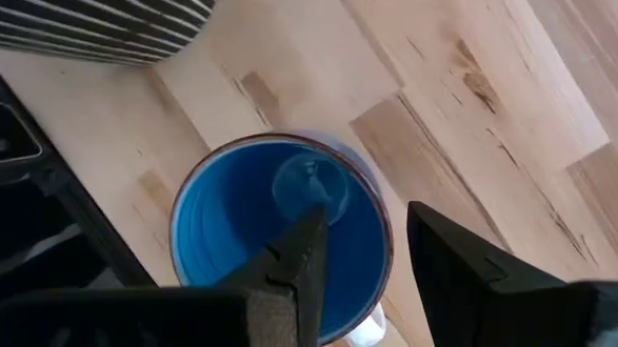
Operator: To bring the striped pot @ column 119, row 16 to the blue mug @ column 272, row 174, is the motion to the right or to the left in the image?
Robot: Right.
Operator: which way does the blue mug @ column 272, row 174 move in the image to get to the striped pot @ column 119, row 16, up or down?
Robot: Up.
